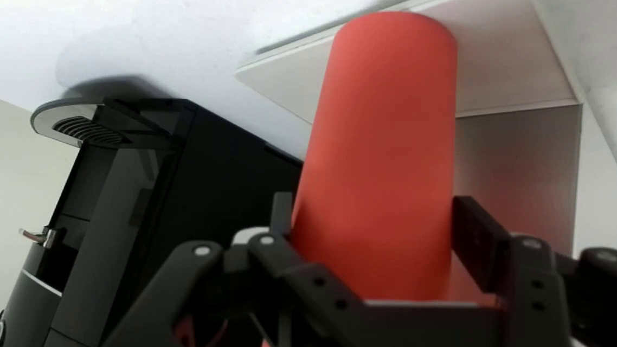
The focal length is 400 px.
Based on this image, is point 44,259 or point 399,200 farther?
point 44,259

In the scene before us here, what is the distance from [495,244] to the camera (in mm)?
130

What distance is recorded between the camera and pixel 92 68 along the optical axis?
0.374 metres

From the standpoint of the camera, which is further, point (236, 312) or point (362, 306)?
point (236, 312)

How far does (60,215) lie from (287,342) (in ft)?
1.636

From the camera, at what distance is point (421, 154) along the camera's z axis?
153mm

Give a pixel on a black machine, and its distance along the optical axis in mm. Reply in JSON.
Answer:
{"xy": [212, 190], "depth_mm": 408}

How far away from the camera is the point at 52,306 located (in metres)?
0.371

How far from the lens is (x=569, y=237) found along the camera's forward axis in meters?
0.189

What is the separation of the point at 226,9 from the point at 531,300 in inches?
8.49

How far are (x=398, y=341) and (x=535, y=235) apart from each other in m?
0.155

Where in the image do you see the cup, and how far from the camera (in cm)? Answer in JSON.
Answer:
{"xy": [381, 152], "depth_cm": 15.1}

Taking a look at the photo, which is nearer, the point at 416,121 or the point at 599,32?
the point at 416,121

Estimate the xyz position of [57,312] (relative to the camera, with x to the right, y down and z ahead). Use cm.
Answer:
(-23.1, 12.8, 36.3)

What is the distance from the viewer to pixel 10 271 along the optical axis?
827 millimetres

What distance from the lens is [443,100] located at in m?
0.167

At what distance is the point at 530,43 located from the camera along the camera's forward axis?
0.173 m

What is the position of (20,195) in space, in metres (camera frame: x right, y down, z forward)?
(-0.610, 0.046, 0.833)

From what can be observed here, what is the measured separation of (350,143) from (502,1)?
0.081m
